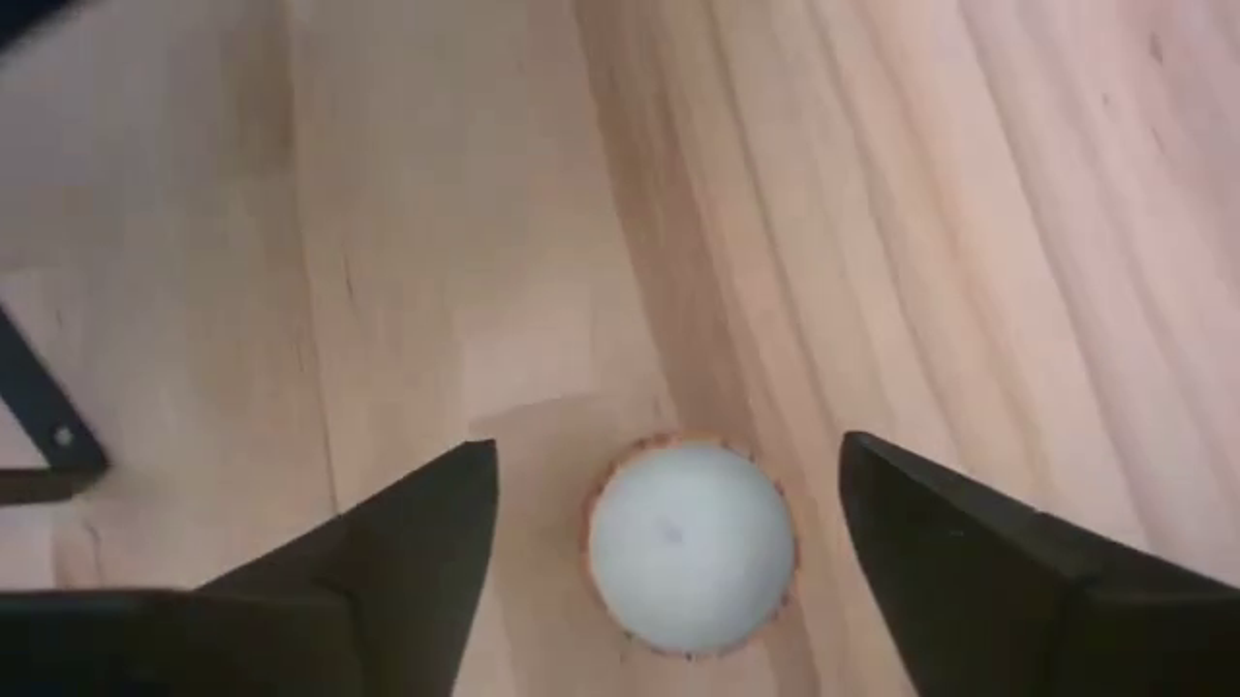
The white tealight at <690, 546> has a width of 58 mm.
